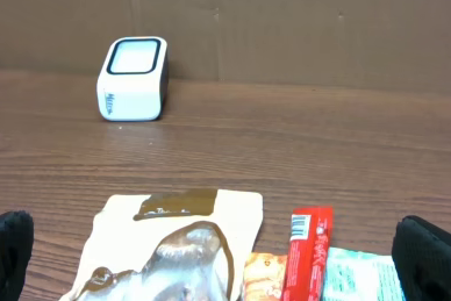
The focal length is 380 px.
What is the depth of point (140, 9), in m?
0.643
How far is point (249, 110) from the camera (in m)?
0.548
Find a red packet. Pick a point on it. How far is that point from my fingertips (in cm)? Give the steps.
Where the fingertips would meet: at (214, 233), depth: about 9.5 cm
Red packet: at (313, 217), depth: about 29.6 cm
Ahead = object depth - fingertip depth = 29.6 - 9.5 = 20.1 cm
Right of the fingertips: about 7.7 cm
Down from the fingertips: about 6.2 cm
Distance = sqrt(ahead^2 + right^2 + down^2) = sqrt(20.1^2 + 7.7^2 + 6.2^2) = 22.4 cm
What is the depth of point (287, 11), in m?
0.578
